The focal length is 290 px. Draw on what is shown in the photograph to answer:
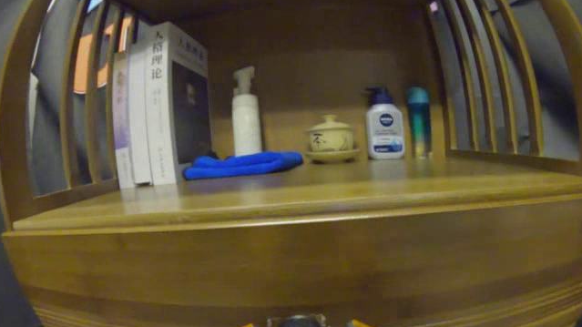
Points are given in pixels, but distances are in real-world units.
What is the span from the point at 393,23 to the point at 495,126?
30.4 centimetres

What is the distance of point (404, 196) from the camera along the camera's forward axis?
0.488ft

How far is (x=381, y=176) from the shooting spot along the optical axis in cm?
24.7

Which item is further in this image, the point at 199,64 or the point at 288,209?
the point at 199,64

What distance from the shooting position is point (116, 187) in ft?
1.186

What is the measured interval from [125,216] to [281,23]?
483mm

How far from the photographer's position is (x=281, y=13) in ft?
1.614

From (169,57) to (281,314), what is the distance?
1.235ft

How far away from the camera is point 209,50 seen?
50.1 centimetres

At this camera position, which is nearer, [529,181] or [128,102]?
[529,181]

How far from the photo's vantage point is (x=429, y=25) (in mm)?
455

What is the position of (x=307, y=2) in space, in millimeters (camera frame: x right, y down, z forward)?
(26, -365, 485)

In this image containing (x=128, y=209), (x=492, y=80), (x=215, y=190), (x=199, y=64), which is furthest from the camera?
(x=199, y=64)

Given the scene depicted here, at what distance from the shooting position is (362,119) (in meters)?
0.494

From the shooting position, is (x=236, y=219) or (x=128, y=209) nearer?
(x=236, y=219)

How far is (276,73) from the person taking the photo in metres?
0.499

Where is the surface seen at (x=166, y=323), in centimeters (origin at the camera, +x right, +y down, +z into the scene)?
(-8.5, 11.6, 15.2)

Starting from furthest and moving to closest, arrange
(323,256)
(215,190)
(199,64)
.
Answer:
(199,64) → (215,190) → (323,256)

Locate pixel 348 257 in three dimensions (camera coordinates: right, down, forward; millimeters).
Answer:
(30, 56, 145)

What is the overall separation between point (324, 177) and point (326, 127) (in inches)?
7.07

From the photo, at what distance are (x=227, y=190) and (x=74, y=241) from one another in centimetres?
13.2

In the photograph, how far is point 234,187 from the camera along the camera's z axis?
0.252 meters

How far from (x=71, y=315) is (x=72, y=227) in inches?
3.72
